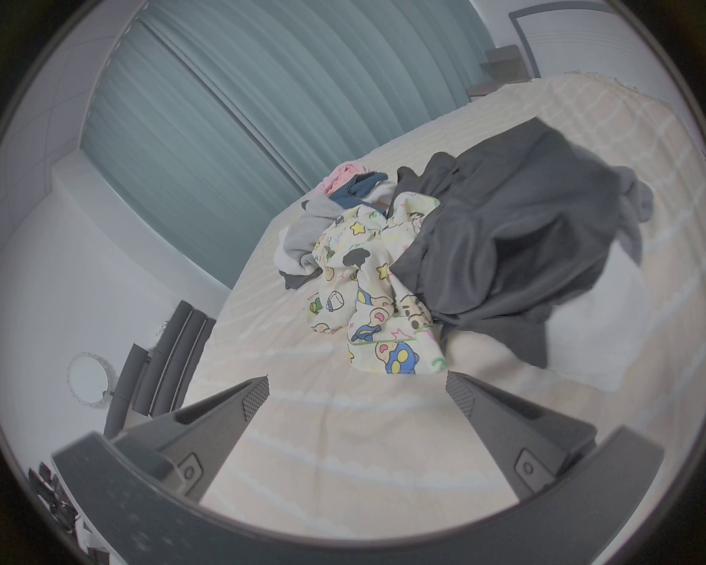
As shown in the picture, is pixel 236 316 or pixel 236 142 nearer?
pixel 236 316

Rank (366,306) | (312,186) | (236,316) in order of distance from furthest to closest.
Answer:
(312,186) → (236,316) → (366,306)

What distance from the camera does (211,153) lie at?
106.5cm

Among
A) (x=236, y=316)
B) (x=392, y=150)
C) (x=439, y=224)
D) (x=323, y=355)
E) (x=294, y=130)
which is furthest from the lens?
(x=294, y=130)

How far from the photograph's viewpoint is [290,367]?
29.7cm

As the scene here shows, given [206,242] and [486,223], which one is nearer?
[486,223]

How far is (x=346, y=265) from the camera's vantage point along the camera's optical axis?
225 mm

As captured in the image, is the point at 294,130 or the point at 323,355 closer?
the point at 323,355

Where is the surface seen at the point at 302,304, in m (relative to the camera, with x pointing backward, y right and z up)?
(-0.388, -0.105, -0.044)

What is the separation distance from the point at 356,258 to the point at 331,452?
23.0 cm

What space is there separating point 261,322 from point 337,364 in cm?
28.8

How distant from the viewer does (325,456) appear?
174 millimetres

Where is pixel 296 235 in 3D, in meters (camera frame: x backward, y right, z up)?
(-0.399, -0.121, 0.104)

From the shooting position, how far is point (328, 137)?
1075mm

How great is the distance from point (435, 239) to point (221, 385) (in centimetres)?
55.7

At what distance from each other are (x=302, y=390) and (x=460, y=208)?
296 millimetres

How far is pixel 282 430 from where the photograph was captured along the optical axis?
226 millimetres

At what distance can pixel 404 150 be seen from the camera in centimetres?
64.1

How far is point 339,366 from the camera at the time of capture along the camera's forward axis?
0.807 ft

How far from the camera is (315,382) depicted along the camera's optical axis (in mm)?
252

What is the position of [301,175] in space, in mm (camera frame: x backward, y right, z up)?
(-1251, -372, 784)

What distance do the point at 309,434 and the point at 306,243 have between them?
0.34 meters

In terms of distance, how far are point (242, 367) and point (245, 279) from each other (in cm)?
52.1
